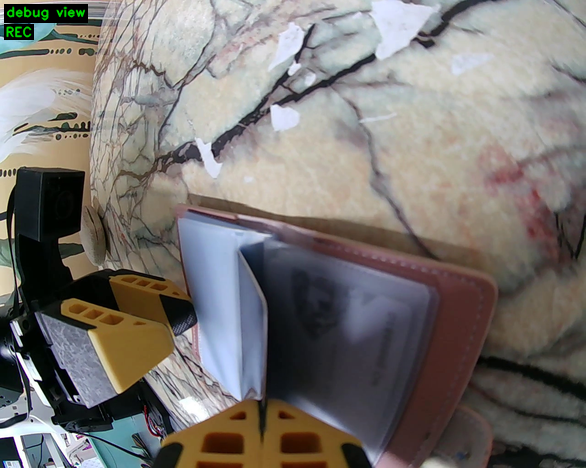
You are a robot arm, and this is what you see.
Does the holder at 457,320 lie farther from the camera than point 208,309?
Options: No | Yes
No
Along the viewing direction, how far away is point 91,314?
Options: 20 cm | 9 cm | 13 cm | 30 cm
13 cm
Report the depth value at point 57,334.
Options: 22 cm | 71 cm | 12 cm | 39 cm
12 cm
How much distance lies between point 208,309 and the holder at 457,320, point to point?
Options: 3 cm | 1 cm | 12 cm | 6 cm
12 cm
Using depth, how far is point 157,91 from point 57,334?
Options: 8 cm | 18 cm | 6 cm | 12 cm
18 cm
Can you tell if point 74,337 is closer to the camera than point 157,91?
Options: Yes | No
Yes
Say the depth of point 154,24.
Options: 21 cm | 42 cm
21 cm
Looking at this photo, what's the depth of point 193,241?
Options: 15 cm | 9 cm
15 cm
